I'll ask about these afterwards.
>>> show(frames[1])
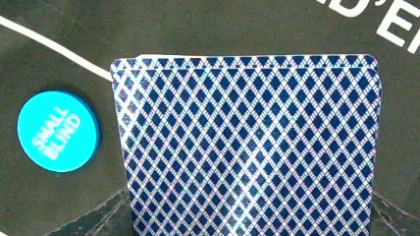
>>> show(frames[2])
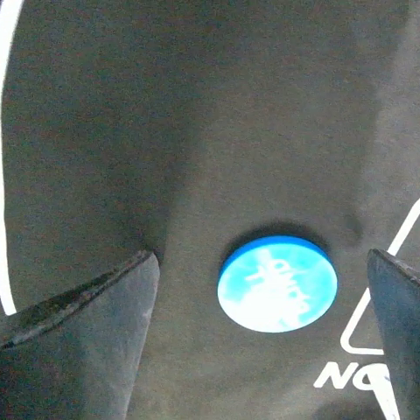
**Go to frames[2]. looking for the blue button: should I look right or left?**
right

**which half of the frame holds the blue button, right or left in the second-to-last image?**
left

